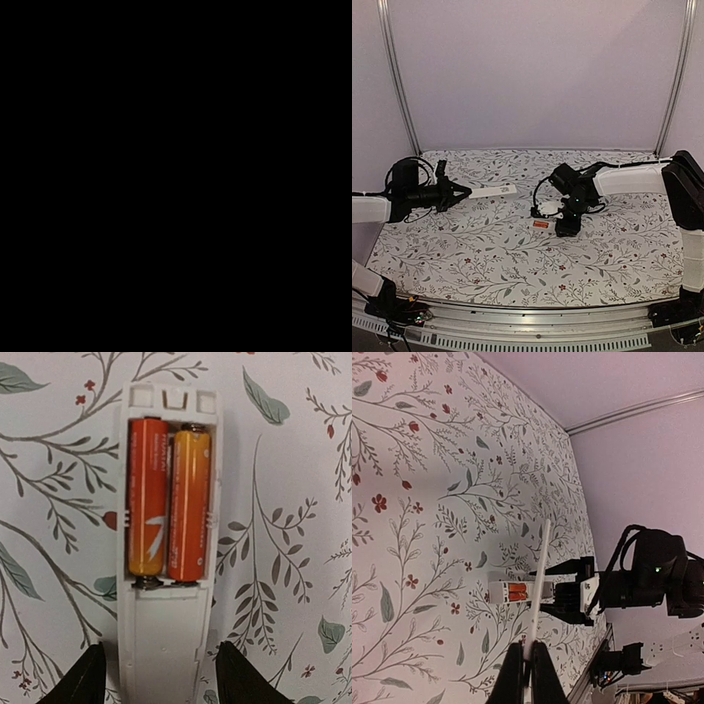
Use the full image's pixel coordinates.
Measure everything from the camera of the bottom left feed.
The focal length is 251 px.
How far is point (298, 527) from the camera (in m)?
0.10
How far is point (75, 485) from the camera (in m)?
0.08
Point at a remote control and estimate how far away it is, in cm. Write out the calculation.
Pixel: (167, 645)
Edges: (117, 543), (216, 545)
Span in pixels = √((216 − 117)² + (545 − 543)²) = 99 px
Real span ≈ 2.9 cm
Distance = focal length × real span / span in pixels = 251 × 2.9 / 99 = 7.4 cm
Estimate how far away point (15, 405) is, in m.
0.08
